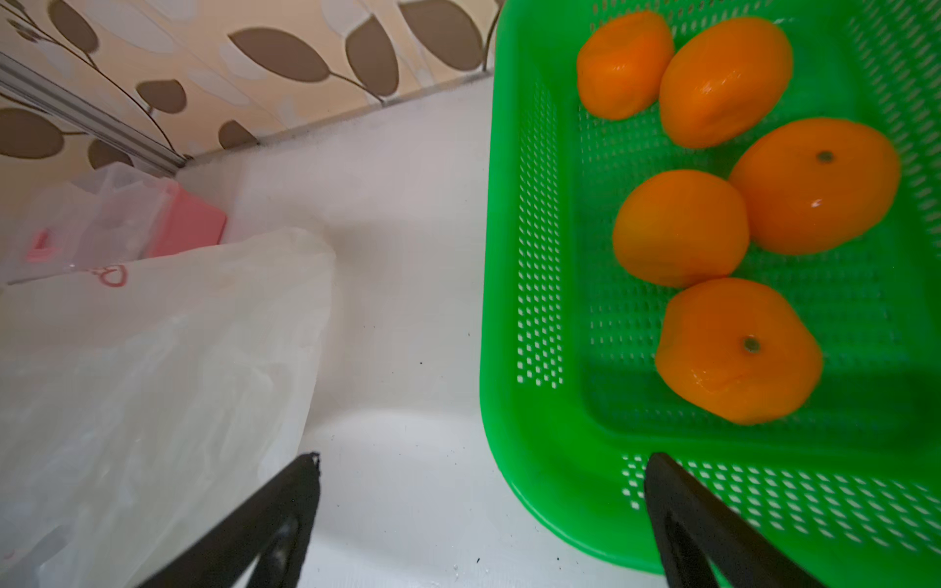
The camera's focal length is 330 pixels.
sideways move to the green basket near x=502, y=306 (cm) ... right 1.3
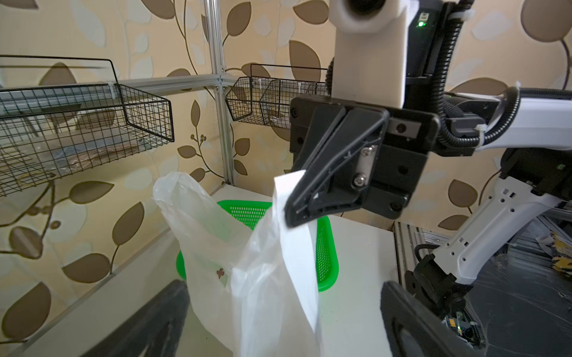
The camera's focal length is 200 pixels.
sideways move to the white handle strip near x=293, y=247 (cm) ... right 0.4
